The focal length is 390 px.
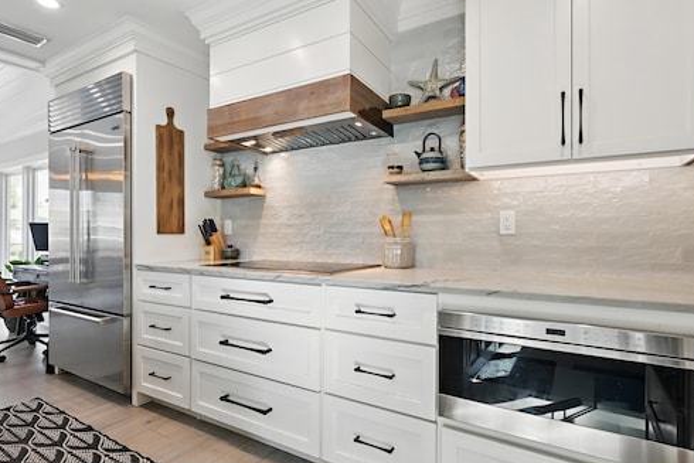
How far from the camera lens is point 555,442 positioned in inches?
48.4

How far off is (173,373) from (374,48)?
221cm

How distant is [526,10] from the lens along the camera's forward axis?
1.57m

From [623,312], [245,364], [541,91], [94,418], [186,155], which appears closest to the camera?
[623,312]

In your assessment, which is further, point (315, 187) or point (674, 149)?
point (315, 187)

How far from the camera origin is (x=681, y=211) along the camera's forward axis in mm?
1551

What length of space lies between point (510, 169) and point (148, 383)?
8.11ft

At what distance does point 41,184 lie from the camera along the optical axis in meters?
5.60

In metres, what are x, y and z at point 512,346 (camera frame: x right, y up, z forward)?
(0.58, -0.40, 1.32)

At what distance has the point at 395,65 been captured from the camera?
238 centimetres

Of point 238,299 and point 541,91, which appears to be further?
point 238,299

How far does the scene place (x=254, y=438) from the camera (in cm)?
207

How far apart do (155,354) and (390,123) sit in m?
2.00

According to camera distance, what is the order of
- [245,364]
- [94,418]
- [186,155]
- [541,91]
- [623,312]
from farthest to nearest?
[186,155], [94,418], [245,364], [541,91], [623,312]

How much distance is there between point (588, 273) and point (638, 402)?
2.39ft

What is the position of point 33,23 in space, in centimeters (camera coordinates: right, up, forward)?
(-200, 133, 269)

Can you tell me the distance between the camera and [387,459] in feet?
5.21

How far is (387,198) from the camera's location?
235cm

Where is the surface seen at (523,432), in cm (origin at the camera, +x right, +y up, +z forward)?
(60, -68, 129)

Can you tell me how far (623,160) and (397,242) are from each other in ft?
3.65

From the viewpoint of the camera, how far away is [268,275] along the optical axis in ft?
6.34

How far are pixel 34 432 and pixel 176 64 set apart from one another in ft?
7.93
